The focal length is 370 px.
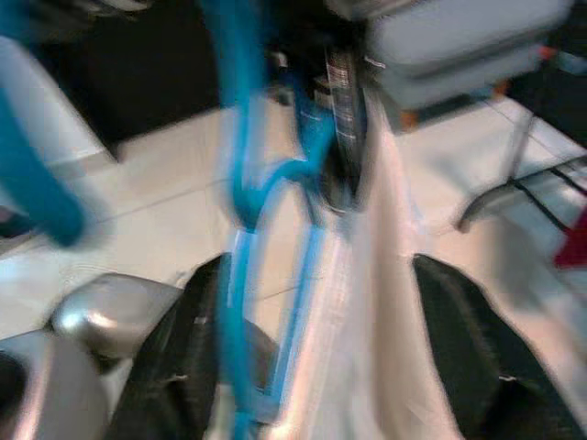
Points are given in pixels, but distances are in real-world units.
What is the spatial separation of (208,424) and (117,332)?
0.973ft

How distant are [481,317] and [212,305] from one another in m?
0.059

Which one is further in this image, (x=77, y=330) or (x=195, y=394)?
(x=77, y=330)

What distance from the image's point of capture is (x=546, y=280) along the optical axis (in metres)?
0.861

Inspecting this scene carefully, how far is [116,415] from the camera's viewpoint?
6.4cm

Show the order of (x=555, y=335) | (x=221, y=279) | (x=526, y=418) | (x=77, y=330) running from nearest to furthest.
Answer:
(x=526, y=418) → (x=221, y=279) → (x=77, y=330) → (x=555, y=335)

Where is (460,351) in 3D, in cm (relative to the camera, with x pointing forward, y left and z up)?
(8.0, -3.6, -2.9)

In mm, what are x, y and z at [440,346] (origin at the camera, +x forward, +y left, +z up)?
(90, -36, -31)

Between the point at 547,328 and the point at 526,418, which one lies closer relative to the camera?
the point at 526,418

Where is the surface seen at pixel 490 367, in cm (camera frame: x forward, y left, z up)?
(6.9, -3.6, -2.8)

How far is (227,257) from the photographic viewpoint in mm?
101

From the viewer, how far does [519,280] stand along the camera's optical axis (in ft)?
2.847

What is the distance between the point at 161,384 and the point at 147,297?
308mm

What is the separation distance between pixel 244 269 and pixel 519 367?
0.208 ft

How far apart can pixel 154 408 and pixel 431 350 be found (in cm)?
6.7

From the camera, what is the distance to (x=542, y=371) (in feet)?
0.237

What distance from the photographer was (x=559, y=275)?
861mm

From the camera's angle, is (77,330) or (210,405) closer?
(210,405)

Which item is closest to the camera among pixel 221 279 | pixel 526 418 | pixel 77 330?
pixel 526 418

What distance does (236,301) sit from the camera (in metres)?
0.092

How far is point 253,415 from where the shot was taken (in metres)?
0.129

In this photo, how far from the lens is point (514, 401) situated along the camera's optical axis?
6.8 centimetres

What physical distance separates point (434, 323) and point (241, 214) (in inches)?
2.26
